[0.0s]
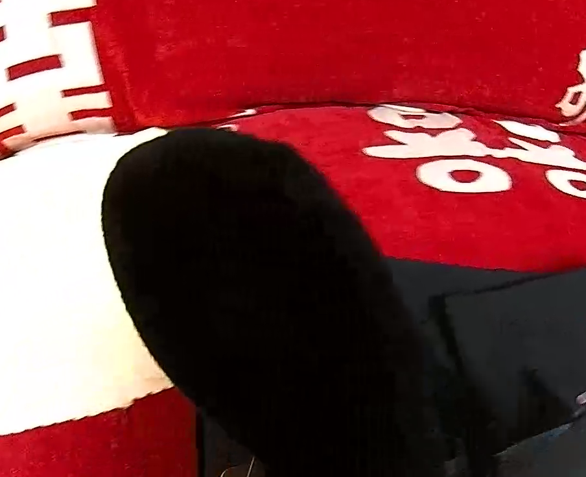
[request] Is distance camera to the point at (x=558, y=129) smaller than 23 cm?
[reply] nope
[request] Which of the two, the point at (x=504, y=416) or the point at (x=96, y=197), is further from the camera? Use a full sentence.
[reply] Seen from the camera, of the point at (x=504, y=416) and the point at (x=96, y=197) the further one is the point at (x=96, y=197).
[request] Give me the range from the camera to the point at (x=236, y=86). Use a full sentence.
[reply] The camera's distance to the point at (x=236, y=86) comes out to 46.7 cm.
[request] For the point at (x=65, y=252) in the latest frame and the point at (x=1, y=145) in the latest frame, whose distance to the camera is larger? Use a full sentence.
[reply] Measured from the camera, the farther of the point at (x=65, y=252) in the latest frame and the point at (x=1, y=145) in the latest frame is the point at (x=1, y=145) in the latest frame.
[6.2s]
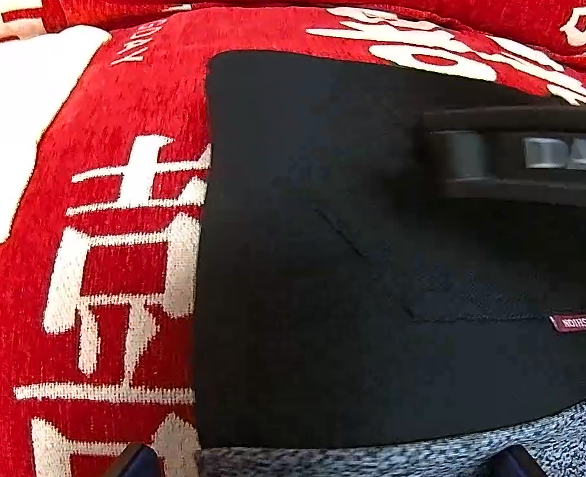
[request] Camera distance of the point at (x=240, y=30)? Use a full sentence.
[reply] The range from the camera to the point at (x=240, y=30) is 33.8 cm.
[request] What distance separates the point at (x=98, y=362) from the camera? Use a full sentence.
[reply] From the look of it, the point at (x=98, y=362) is 14.0 cm from the camera.
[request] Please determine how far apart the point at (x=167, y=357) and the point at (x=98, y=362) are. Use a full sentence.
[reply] A string stretched from the point at (x=167, y=357) to the point at (x=98, y=362) would measure 3.0 cm.
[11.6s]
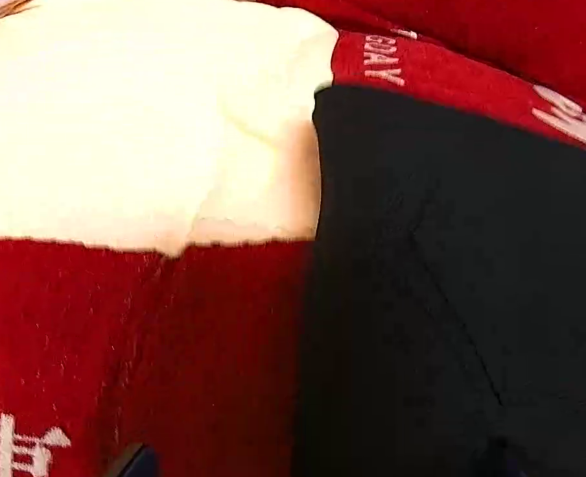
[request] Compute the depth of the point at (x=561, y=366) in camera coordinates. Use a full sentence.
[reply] The point at (x=561, y=366) is at a depth of 10.4 cm.
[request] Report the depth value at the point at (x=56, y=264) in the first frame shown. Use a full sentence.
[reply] The z-distance from the camera to the point at (x=56, y=264) in the first frame shown is 34.9 cm.
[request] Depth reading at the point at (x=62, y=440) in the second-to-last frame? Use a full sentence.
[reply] Measured from the camera, the point at (x=62, y=440) in the second-to-last frame is 12.4 cm away.
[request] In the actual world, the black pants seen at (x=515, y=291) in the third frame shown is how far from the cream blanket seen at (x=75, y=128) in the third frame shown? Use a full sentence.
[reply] The distance of the black pants seen at (x=515, y=291) in the third frame shown from the cream blanket seen at (x=75, y=128) in the third frame shown is about 26.5 cm.
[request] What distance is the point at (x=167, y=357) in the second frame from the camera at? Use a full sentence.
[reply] The depth at the point at (x=167, y=357) in the second frame is 14.2 cm.
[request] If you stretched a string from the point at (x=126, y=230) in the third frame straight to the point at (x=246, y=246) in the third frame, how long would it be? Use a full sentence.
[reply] In the real scene, the point at (x=126, y=230) in the third frame and the point at (x=246, y=246) in the third frame are separated by 6.4 cm, point to point.
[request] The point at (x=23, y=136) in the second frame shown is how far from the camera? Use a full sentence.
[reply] The estimated depth of the point at (x=23, y=136) in the second frame shown from the camera is 23.0 cm.
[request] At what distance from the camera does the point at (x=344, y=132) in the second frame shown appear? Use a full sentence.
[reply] The camera sees the point at (x=344, y=132) in the second frame shown at a depth of 14.2 cm.
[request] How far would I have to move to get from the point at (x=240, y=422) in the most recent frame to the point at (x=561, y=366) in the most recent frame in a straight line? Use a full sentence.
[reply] The distance separating the point at (x=240, y=422) in the most recent frame and the point at (x=561, y=366) in the most recent frame is roughly 12.3 cm.
